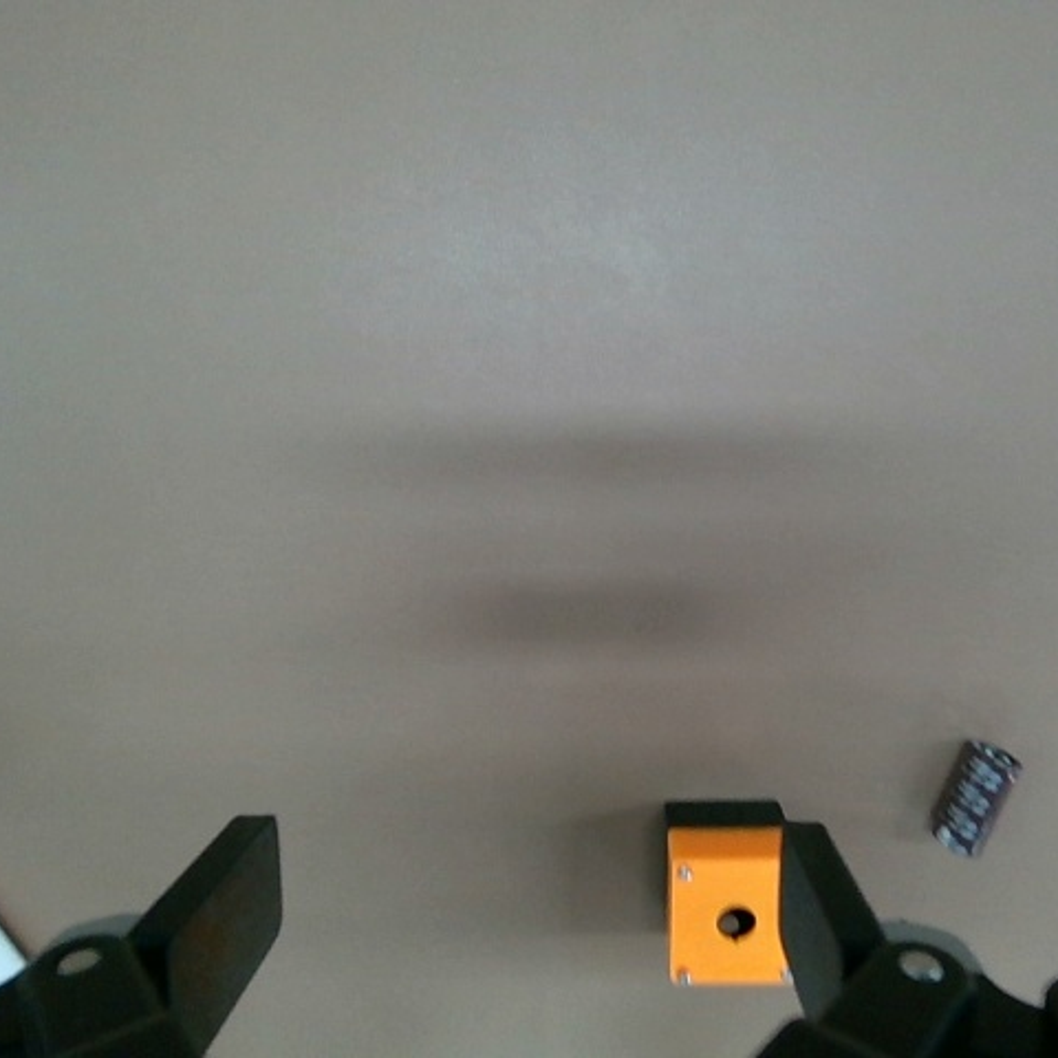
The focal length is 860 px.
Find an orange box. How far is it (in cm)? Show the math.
Position in the image: (728, 904)
Opposite edges: (727, 825), (727, 986)
Size in the image = 986 - 825 = 161 px
Actual size ~ 8.8 cm
Distance = focal length * actual size / size in the image = 860 * 8.8 / 161 = 47.0 cm
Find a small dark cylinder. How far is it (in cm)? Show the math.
Position in the image: (973, 794)
Opposite edges: (948, 848), (995, 748)
Size in the image = sqrt((995 - 948)**2 + (848 - 748)**2) = 110 px
Actual size ~ 6.7 cm
Distance = focal length * actual size / size in the image = 860 * 6.7 / 110 = 52.4 cm
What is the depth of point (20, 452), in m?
0.474
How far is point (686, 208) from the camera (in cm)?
44.2
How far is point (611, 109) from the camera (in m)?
0.431
